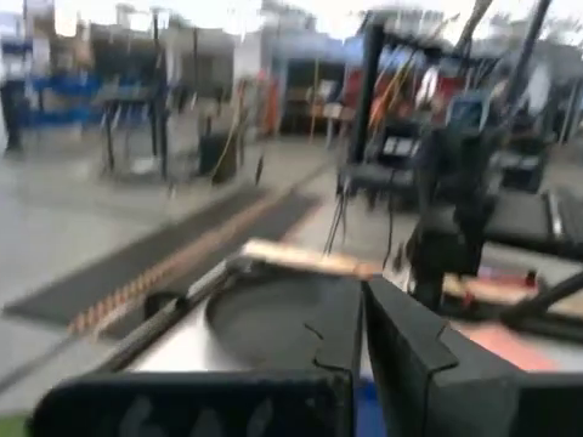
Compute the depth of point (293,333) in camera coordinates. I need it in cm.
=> That's 61.0cm.
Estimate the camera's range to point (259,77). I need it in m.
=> 5.441m from the camera.
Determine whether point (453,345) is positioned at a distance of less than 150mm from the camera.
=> Yep
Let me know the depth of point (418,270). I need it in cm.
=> Its depth is about 66.8cm.
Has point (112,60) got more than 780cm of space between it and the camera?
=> Nope
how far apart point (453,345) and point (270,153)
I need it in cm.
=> It comes to 609.4cm.
